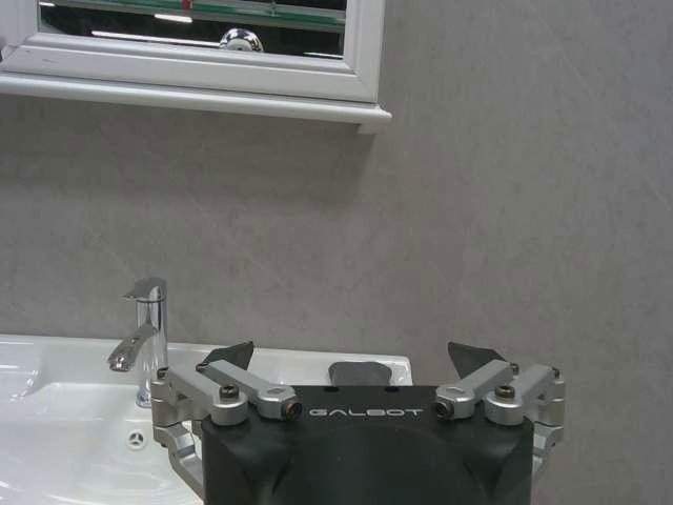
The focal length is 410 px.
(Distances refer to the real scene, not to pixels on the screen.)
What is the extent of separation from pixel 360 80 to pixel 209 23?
235mm

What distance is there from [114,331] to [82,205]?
209 millimetres

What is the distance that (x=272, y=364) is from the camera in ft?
2.17

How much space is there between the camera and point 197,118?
2.033 feet

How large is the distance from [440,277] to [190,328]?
423mm

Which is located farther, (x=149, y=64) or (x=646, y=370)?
(x=646, y=370)

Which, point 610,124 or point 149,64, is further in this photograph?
point 610,124

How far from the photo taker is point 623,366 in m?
0.72

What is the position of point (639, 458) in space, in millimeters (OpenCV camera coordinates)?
(579, 379, 754)

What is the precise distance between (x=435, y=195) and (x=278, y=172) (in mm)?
254

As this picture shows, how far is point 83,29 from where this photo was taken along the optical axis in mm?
531

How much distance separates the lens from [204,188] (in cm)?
63.8

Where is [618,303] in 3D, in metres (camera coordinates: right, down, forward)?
(0.502, 0.084, 0.702)

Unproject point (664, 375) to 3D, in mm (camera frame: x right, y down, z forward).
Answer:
(602, 216, 727)

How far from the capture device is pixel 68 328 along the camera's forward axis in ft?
2.18

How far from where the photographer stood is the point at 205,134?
0.62 m

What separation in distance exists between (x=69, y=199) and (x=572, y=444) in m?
0.96

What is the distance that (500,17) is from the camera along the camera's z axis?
1.973 ft

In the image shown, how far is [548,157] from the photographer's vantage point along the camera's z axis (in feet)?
2.14

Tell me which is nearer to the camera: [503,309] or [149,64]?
[149,64]

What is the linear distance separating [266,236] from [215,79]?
0.24m
